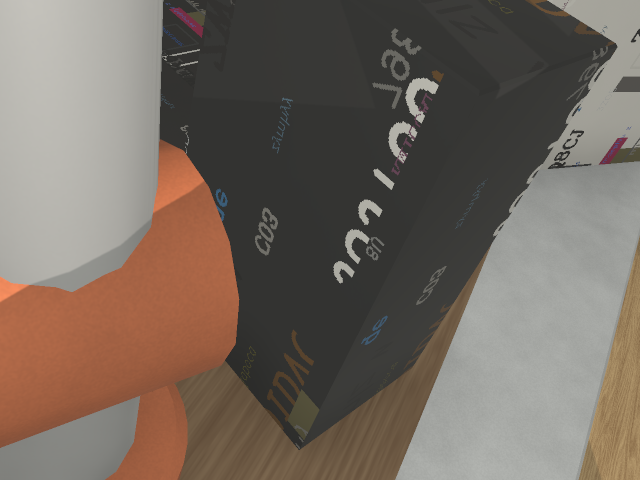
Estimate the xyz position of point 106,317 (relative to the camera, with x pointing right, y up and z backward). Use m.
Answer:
(-0.041, -0.015, -0.126)

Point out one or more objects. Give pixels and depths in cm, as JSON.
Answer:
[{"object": "box", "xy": [369, 173], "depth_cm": 16.7}]

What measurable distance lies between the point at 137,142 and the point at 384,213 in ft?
0.24

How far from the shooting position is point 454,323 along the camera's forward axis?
310mm

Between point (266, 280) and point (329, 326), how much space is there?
0.098 feet

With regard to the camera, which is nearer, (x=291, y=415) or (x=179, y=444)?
(x=179, y=444)

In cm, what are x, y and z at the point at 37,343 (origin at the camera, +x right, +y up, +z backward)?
(-5.2, -1.9, -11.9)

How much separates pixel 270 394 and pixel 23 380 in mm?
133

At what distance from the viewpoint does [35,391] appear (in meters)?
0.12

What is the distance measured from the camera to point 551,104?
0.17 meters

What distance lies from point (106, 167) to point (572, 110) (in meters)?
0.14

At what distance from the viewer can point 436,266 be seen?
0.661 ft

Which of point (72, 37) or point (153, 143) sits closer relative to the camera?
point (72, 37)

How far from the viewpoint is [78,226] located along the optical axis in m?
0.12

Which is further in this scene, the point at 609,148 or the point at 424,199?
the point at 609,148

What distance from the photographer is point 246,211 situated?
0.21 m

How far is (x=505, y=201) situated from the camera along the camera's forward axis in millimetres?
205

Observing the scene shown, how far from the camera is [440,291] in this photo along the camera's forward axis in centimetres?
22.6
